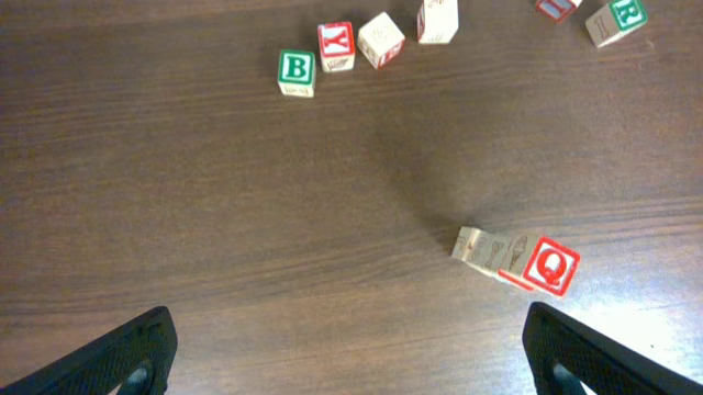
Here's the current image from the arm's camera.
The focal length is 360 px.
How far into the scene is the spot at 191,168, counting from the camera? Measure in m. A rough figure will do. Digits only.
0.33

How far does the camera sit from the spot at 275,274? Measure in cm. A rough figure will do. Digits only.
33

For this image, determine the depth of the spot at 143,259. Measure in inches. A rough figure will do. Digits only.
13

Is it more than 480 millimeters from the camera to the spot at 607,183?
no

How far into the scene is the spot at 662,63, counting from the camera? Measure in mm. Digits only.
359

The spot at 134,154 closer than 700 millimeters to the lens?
yes

